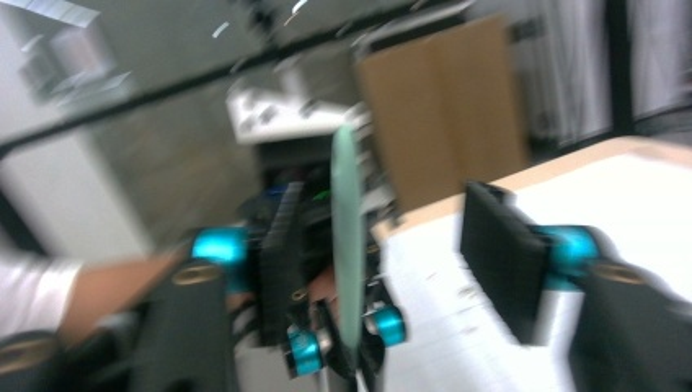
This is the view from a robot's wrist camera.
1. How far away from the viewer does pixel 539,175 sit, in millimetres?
Close to 606 mm.
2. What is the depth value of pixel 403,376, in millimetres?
Looks like 319 mm.
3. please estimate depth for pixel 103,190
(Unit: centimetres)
The camera is 207.6 cm from pixel 103,190.
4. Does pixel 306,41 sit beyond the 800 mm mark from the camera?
yes
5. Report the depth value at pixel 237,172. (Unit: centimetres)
It's roughly 212.3 cm from the lens.
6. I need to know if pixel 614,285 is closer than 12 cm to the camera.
yes
